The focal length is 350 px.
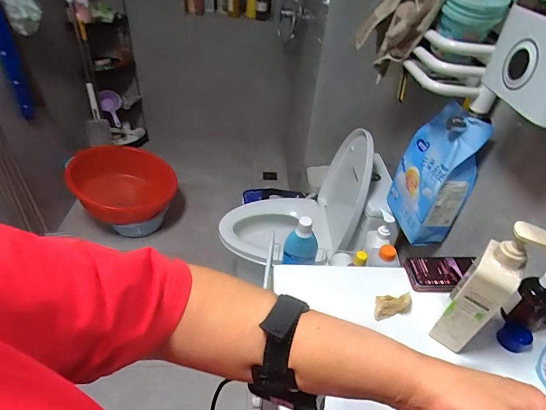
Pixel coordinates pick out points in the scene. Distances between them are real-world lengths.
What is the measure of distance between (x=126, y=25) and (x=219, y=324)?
214.1 centimetres

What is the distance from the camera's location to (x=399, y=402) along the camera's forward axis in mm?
256

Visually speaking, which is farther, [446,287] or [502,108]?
[502,108]

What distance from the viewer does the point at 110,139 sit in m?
2.431

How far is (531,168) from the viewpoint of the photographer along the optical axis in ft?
2.345

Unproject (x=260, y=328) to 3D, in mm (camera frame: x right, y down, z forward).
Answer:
(-10, 98, 274)

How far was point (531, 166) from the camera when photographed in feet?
2.341

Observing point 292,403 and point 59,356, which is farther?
point 292,403

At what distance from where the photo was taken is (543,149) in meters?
0.674

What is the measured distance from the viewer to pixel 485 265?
1.625ft

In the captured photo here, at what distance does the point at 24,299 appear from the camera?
0.189 meters

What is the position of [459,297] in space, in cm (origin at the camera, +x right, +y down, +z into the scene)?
(28.9, 14.3, 53.5)

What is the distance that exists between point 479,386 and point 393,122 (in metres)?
1.218

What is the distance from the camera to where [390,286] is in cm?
73.9

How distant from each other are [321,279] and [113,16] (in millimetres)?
1917

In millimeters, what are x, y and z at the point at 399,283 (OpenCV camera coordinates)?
(270, 167, 739)

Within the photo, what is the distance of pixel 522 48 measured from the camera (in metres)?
0.539

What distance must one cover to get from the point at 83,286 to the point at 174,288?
0.237ft

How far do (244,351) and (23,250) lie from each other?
16.9cm

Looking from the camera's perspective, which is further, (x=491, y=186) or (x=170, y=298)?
(x=491, y=186)

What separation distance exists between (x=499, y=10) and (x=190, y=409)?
4.816 ft

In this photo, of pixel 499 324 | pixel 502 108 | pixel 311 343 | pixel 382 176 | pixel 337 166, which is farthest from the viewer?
pixel 337 166

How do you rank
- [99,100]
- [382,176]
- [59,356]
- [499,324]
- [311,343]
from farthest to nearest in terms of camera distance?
[99,100] > [382,176] > [499,324] > [311,343] > [59,356]
